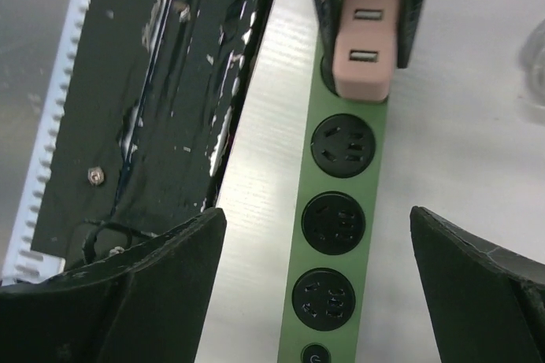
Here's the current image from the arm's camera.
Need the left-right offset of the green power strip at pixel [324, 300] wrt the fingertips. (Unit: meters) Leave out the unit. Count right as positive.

+0.005

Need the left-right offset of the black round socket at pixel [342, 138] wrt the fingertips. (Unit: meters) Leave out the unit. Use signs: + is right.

+0.015

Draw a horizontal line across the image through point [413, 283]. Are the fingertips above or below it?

above

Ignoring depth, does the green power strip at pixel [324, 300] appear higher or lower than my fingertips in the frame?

lower

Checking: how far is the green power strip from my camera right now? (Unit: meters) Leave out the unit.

0.195

